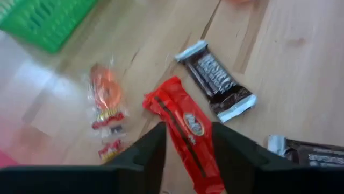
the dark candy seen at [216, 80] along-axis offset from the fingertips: 3.9 centimetres
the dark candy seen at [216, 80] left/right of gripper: right
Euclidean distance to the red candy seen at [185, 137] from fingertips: 0.9 centimetres
